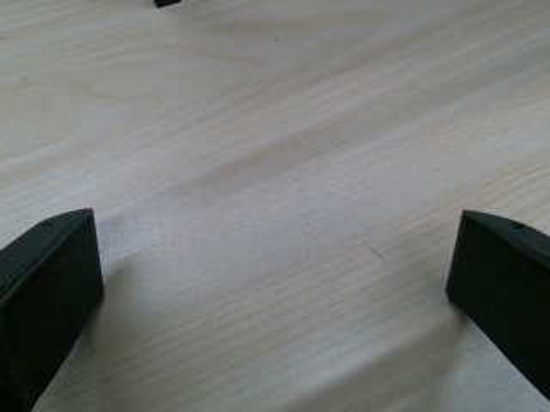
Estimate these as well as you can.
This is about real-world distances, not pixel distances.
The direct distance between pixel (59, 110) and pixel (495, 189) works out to 201 mm.
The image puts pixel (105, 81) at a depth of 180 mm.
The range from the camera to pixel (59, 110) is 169 mm.
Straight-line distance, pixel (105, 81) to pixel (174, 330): 129 mm.
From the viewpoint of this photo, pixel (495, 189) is 168 mm away.
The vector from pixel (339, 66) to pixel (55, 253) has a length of 169 mm.
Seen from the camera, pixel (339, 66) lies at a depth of 198 mm.
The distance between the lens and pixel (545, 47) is 217 mm.
